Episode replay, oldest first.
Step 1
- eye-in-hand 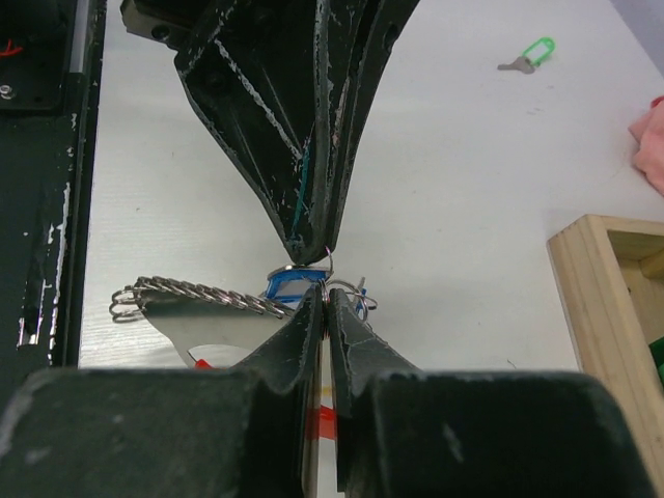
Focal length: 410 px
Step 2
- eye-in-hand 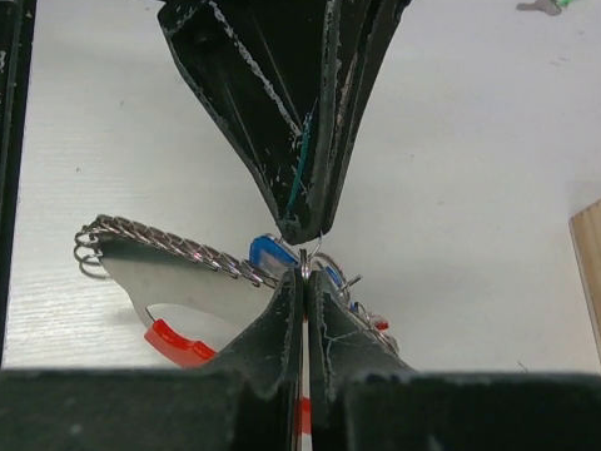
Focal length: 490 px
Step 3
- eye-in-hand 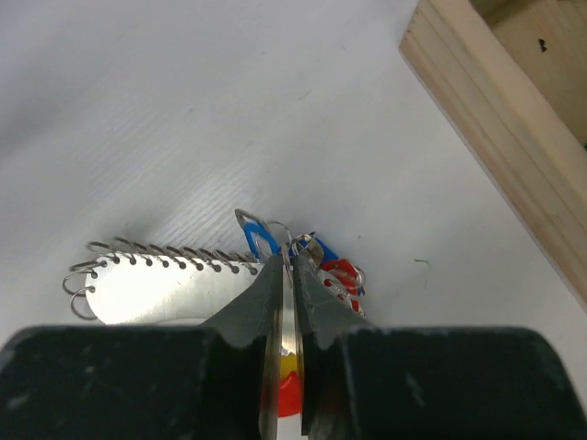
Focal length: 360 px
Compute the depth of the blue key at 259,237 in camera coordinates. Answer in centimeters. It's 21.1 cm away.
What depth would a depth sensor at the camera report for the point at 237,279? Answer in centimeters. Around 20.3 cm.
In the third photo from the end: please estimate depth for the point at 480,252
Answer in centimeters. 35.4 cm or so.
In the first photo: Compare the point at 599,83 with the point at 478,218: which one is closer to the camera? Should be the point at 478,218.
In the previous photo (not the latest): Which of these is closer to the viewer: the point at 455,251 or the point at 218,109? Closer: the point at 218,109
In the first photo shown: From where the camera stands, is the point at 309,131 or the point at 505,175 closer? The point at 309,131 sits closer.
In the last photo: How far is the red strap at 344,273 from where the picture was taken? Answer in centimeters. 20.1 cm, roughly.
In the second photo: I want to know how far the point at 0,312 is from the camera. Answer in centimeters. That's 26.6 cm.
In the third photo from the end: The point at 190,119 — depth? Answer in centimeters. Around 35.3 cm.
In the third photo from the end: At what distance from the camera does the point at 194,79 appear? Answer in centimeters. I'd estimate 14.1 cm.
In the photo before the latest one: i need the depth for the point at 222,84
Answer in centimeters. 16.1 cm or so.
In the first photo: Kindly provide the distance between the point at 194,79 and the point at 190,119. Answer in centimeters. Looks like 23.1 cm.
